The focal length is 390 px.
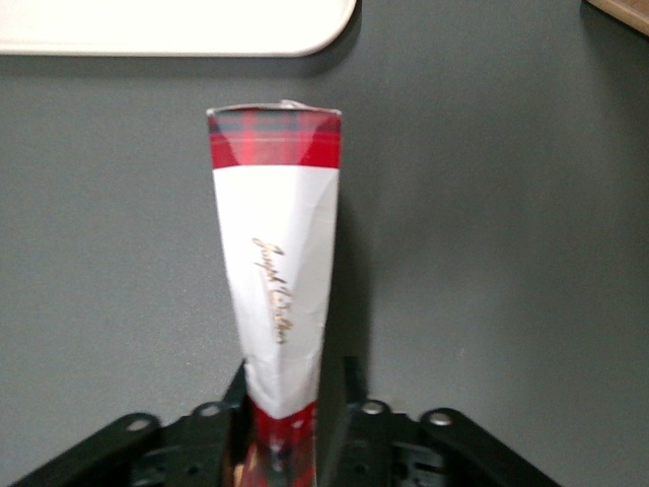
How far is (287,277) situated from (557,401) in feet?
0.66

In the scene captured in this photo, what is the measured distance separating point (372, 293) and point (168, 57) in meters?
0.17

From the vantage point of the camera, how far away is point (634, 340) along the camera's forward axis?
22.6cm

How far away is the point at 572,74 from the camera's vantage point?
21.3 cm

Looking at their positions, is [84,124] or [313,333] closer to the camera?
[313,333]

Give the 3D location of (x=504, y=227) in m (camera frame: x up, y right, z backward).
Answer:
(0.012, 0.099, -0.220)

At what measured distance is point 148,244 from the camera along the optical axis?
21.8 centimetres

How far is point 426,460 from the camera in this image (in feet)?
0.34

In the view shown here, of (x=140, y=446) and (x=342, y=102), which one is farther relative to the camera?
(x=342, y=102)

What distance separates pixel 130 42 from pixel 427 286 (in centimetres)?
20.6

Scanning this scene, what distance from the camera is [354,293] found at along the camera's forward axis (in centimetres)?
22.2

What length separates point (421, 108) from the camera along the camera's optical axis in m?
0.21

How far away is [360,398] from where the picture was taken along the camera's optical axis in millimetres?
125

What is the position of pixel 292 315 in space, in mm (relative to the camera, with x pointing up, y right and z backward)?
(-19, -10, -114)

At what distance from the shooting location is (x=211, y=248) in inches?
8.59

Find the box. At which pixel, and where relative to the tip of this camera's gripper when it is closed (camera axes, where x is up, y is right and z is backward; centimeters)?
(276, 255), offset (5.1, -0.3, 4.9)

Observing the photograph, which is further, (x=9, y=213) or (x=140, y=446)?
(x=9, y=213)

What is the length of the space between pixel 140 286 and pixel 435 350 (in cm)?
17.1
